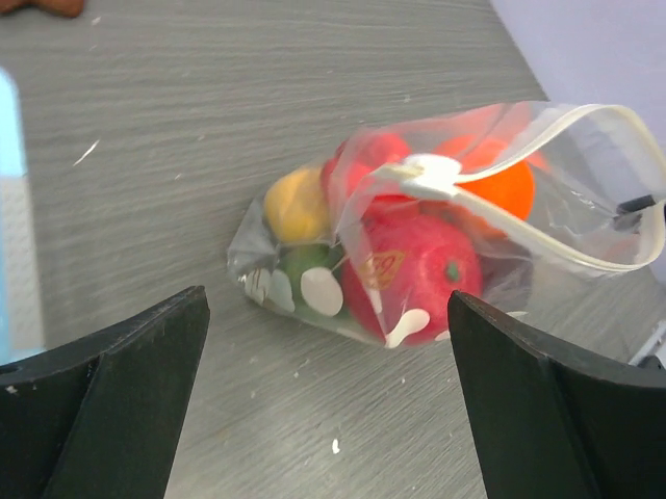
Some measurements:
Question: Tell me by how much the spot at [69, 29] is farther from the camera than the spot at [410, 225]. A rough figure will do.
Answer: approx. 10 centimeters

Question: Tell me by how much the spot at [373, 440] is farther from the camera than the spot at [56, 415]. A rough figure will do.
Answer: approx. 24 centimeters

Question: Tell me by how much the spot at [23, 263] is farther from the camera than the spot at [514, 375]. A rough figure will do.
Answer: approx. 7 centimeters

Question: How far back from the lens is the spot at [645, 222]? A rough figure will do.
Answer: approx. 22 centimeters

Question: What distance separates the spot at [514, 375] from the spot at [410, 225]? A rough figure will do.
Answer: approx. 12 centimeters

